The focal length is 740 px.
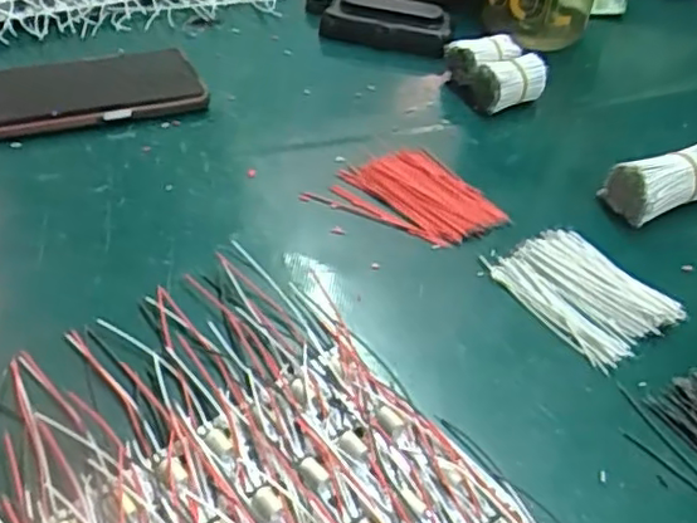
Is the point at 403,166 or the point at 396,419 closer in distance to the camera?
the point at 396,419

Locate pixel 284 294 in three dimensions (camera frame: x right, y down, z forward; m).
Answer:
(-0.033, 0.017, 0.381)

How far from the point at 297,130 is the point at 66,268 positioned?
0.182 metres

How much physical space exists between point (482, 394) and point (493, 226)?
122 millimetres

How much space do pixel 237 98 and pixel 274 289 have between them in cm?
20.2

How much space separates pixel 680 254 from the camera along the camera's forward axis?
439 millimetres

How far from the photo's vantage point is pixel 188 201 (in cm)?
43.8

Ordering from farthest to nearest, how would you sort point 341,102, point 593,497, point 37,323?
point 341,102
point 37,323
point 593,497

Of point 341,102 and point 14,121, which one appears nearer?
point 14,121

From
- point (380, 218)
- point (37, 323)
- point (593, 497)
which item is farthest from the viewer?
point (380, 218)

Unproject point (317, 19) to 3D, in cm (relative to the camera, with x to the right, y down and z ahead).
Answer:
(-2.6, -20.3, 61.9)

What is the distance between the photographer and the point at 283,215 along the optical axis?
1.421 feet

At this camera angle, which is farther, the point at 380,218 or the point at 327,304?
the point at 380,218

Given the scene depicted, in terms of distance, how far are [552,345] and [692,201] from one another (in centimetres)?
16.0

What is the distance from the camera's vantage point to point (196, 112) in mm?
503

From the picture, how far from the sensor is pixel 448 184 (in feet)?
1.507

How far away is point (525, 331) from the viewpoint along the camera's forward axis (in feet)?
1.261

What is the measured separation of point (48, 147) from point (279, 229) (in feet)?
0.533

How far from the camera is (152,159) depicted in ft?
1.525

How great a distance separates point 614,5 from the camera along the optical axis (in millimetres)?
643

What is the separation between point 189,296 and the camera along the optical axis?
378 mm

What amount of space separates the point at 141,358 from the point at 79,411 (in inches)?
1.55

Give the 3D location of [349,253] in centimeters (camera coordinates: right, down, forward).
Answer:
(0.0, -0.5, 41.5)
